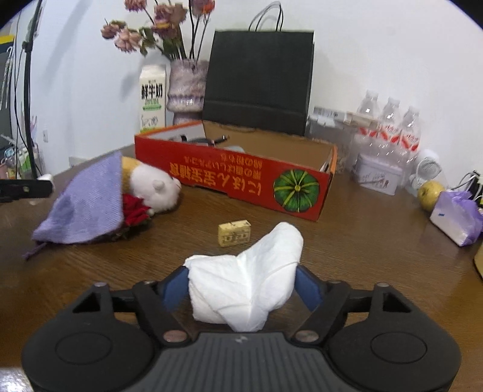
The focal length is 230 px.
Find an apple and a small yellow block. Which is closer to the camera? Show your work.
Apple: at (428, 194), depth: about 35.3 cm
Small yellow block: at (234, 233), depth: about 22.0 cm
Depths: 22.0 < 35.3
Answer: small yellow block
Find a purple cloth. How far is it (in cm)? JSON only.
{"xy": [86, 211], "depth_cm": 20.8}
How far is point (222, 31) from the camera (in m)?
0.409
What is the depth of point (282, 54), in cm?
39.1
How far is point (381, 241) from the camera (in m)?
0.259
